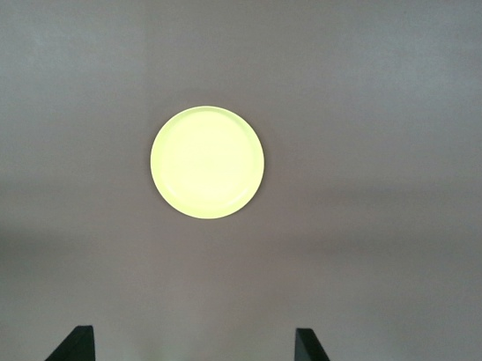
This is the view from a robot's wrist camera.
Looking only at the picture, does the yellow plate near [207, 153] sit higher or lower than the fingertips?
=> Higher.
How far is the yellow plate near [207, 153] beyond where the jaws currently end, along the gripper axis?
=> Around 41.4 cm.
